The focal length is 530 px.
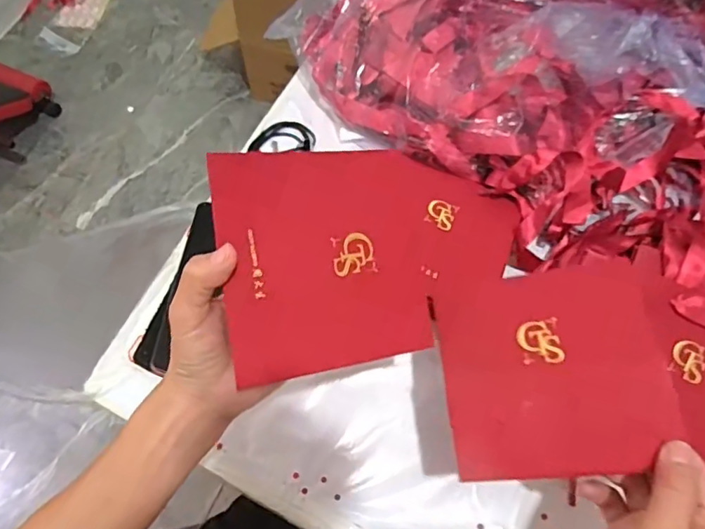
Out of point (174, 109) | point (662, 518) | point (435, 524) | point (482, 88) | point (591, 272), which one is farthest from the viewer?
point (174, 109)

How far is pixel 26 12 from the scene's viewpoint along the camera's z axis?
167.4 centimetres

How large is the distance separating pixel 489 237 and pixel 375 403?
189 mm

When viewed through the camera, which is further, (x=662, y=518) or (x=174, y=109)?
(x=174, y=109)

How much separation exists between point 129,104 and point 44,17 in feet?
1.484

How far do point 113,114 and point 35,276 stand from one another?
111.0cm

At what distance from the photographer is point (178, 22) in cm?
168.1

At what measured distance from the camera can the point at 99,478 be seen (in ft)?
1.043

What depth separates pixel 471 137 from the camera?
524mm

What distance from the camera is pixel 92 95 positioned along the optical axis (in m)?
1.559

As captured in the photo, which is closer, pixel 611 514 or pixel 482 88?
pixel 611 514

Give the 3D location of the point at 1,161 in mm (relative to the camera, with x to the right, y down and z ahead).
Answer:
(-1029, -301, 1477)

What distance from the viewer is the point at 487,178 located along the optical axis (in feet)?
1.721

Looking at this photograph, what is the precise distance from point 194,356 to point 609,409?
10.47 inches

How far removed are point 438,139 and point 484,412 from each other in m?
0.267

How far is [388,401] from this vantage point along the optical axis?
0.472 metres

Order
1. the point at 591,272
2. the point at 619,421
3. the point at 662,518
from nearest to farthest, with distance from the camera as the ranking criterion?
the point at 662,518, the point at 619,421, the point at 591,272

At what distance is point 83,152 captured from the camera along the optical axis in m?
1.502

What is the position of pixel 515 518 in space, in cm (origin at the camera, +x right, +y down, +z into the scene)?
(13.1, 20.6, 43.5)

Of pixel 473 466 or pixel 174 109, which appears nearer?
pixel 473 466

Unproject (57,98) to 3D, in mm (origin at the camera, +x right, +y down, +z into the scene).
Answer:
(-895, -502, 1535)

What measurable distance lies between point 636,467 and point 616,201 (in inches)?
11.99

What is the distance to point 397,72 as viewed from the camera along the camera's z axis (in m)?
0.532
